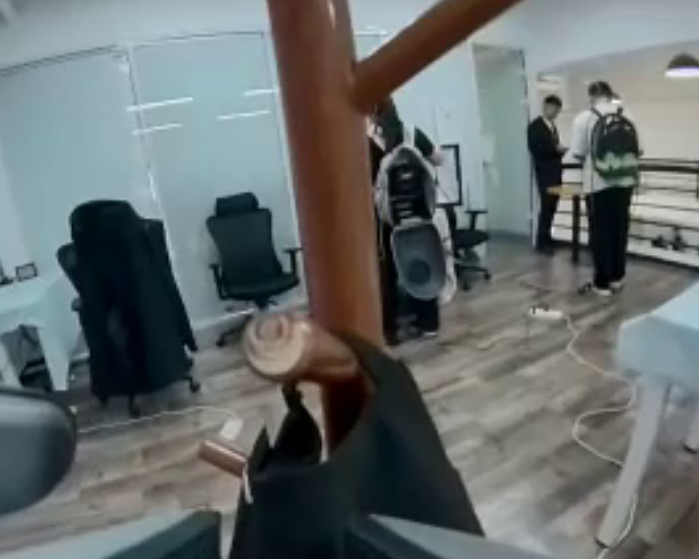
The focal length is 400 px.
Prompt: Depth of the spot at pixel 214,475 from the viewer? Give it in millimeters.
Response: About 1487 mm.

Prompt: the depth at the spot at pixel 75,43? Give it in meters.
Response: About 2.279 m.

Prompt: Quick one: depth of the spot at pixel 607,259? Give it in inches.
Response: About 124.1 in.

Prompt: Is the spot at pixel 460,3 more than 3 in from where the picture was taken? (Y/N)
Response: Y.

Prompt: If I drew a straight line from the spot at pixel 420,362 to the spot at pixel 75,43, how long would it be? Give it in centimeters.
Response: About 324.7 cm.

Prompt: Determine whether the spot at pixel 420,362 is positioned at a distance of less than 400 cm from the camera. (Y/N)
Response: Y.

